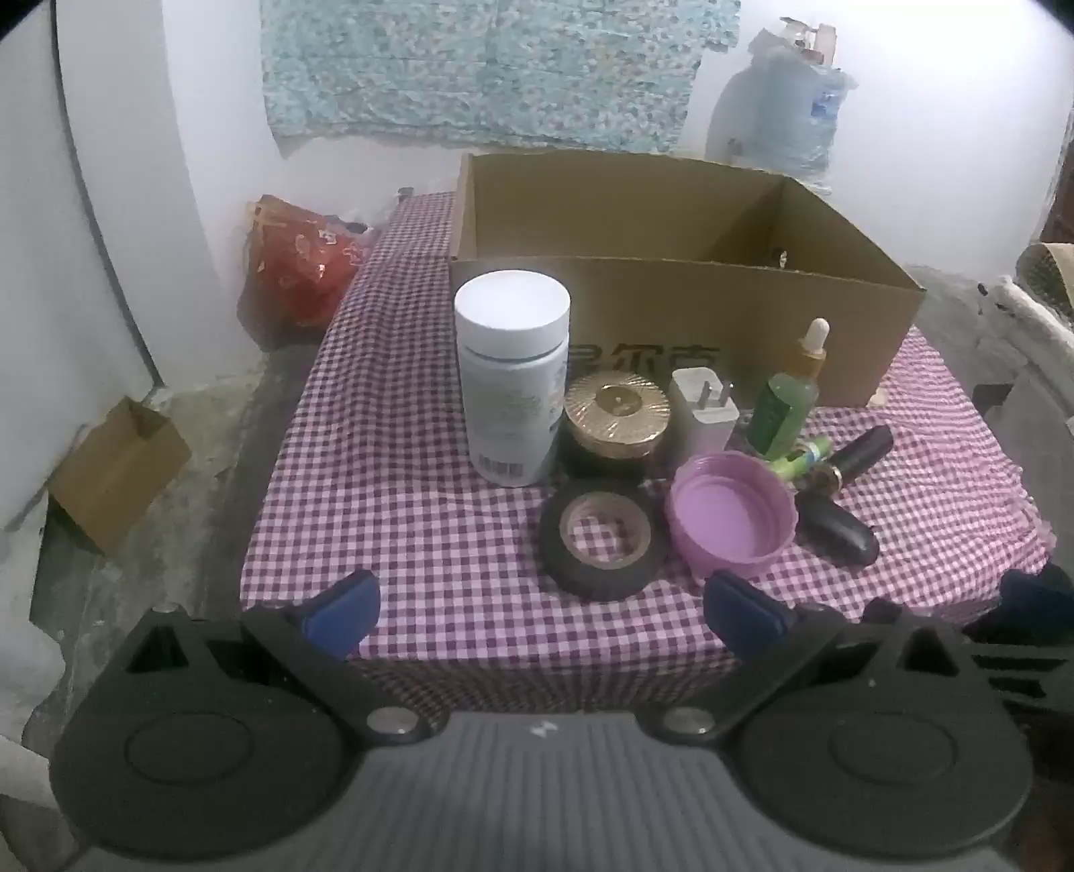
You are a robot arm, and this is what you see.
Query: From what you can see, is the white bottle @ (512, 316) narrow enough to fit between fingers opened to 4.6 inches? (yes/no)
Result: Yes.
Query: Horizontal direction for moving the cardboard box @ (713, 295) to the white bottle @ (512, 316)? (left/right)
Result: Left.
